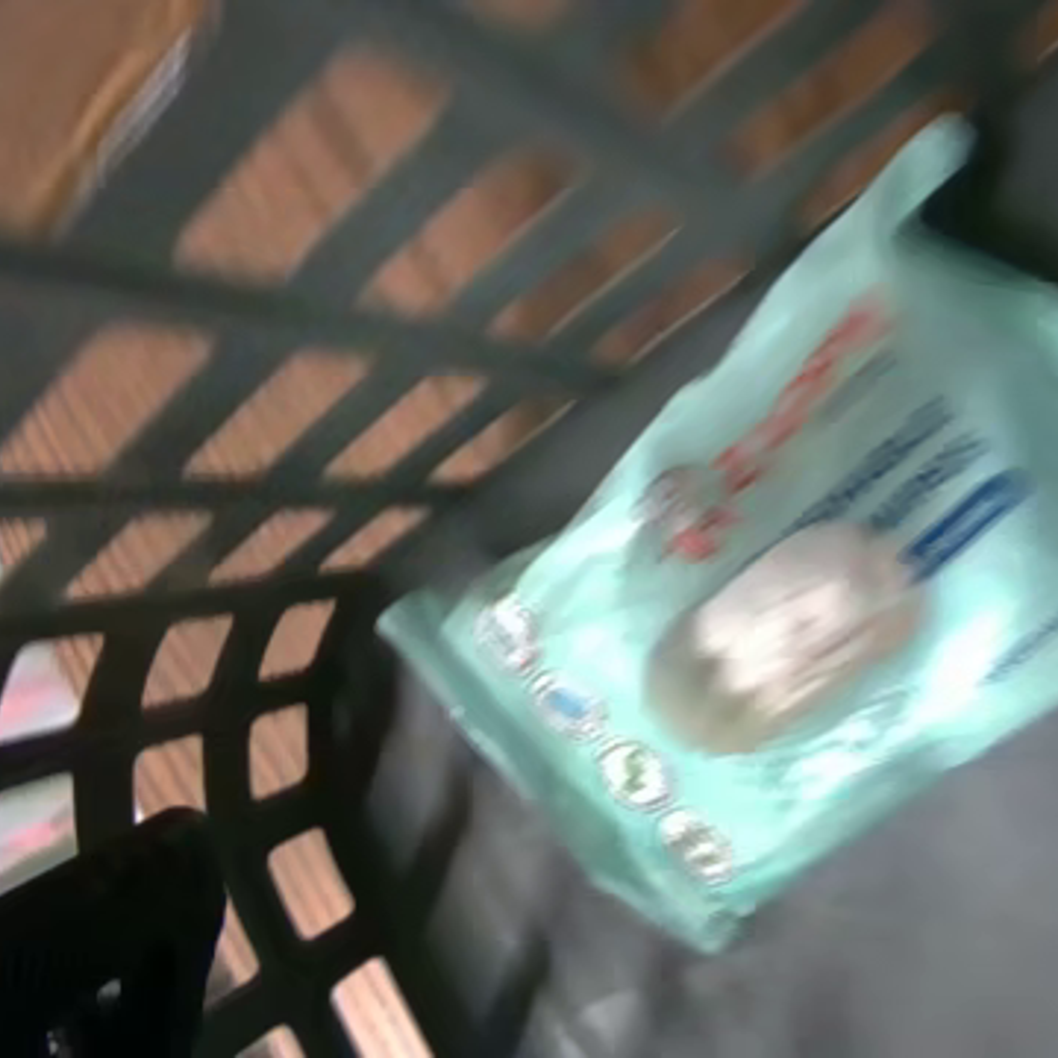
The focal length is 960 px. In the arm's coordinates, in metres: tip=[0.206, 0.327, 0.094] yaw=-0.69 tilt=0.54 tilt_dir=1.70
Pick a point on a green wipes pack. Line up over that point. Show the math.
Green wipes pack: pixel (927, 512)
Going straight down, the gripper lands at: (795, 734)
Gap right in the picture ~ 0.019 m
Gap up in the picture ~ 0.034 m
Picture right, in the arm's axes = (cos(yaw), sin(yaw)) = (cos(-0.69), sin(-0.69)) = (0.771, -0.637)
Picture up, in the arm's axes = (-sin(yaw), cos(yaw)) = (0.637, 0.771)
Move = gap right * picture right + gap up * picture up = 0.019 * (0.771, -0.637) + 0.034 * (0.637, 0.771) = (0.036, 0.014) m
Goal = tip + move = (0.206, 0.327) + (0.036, 0.014) = (0.242, 0.341) m
Length of the move = sqrt(0.036**2 + 0.014**2) = 0.039 m
Already lined up (within 0.02 m)? 0.039 >= 0.02, so no
